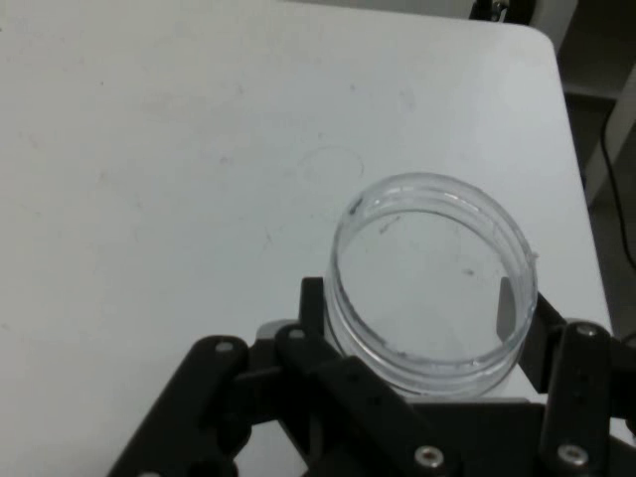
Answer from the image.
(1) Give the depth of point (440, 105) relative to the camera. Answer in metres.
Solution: 0.492 m
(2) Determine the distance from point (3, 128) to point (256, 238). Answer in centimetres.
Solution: 22.1 cm
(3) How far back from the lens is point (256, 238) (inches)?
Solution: 15.8 in
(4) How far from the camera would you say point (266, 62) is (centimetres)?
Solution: 52.1 cm
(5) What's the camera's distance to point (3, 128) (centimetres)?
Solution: 45.8 cm
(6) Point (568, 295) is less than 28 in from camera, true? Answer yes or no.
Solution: yes
